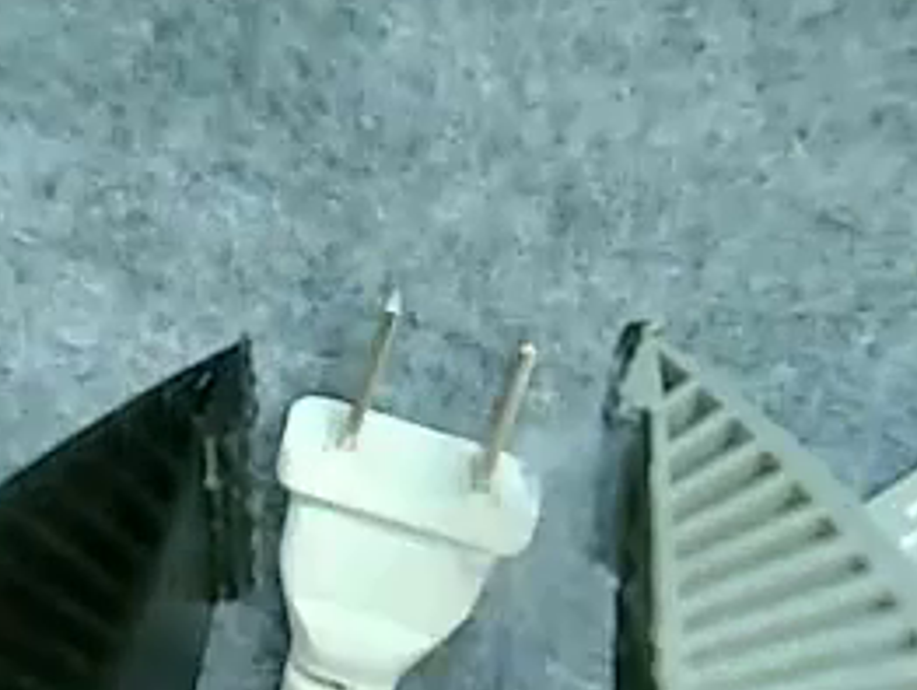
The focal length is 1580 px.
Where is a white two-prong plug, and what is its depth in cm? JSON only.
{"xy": [400, 520], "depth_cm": 13.8}
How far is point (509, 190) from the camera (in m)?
0.145
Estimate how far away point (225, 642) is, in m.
0.155
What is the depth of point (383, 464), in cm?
14.0
